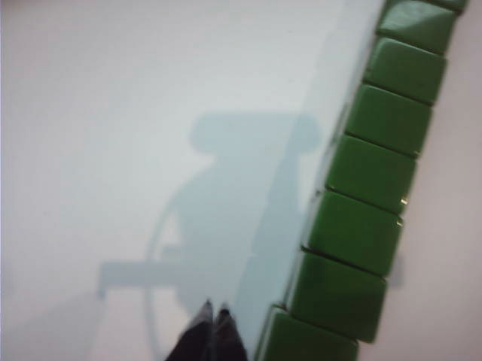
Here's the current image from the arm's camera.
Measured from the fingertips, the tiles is 12.7 cm away.
